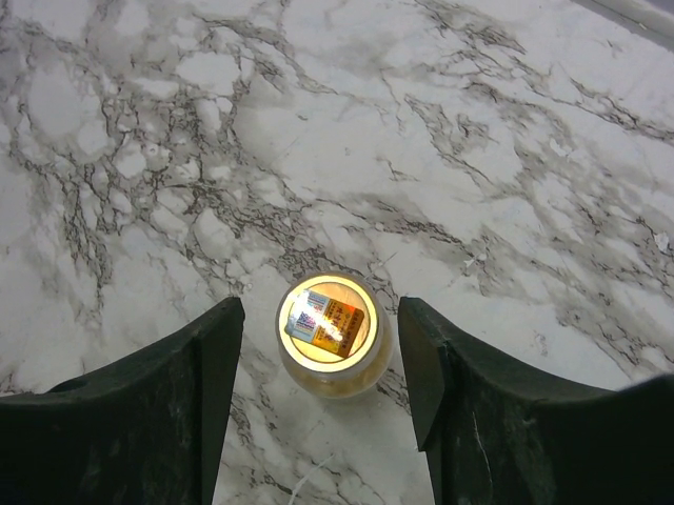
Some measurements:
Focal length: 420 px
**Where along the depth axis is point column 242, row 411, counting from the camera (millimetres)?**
230 millimetres.

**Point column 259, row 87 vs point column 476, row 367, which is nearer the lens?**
Point column 476, row 367.

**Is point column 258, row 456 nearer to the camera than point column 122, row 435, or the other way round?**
Point column 122, row 435.

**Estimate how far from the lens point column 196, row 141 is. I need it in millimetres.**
303 millimetres.

